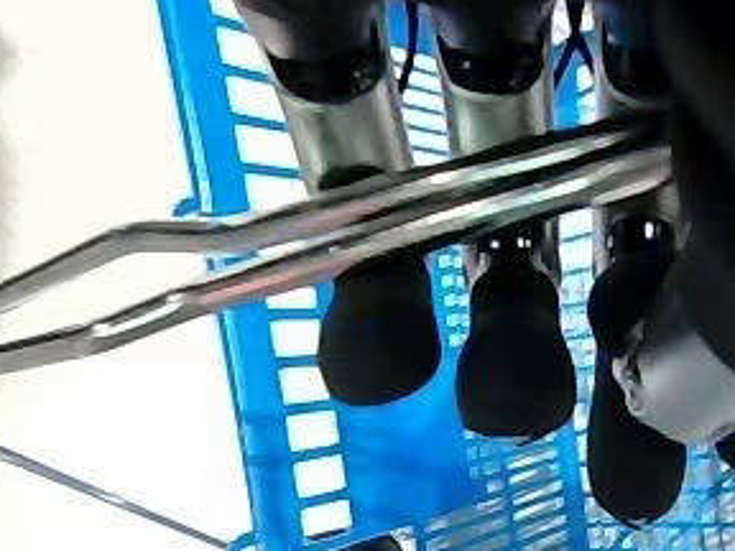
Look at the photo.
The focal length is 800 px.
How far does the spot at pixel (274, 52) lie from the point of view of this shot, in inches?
4.3 inches

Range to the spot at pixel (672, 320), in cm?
9.0 centimetres

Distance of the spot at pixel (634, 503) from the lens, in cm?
12.3 centimetres

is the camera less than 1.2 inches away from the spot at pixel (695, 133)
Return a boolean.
false

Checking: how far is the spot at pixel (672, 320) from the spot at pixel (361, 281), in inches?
1.8 inches

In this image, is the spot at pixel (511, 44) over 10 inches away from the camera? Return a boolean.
false

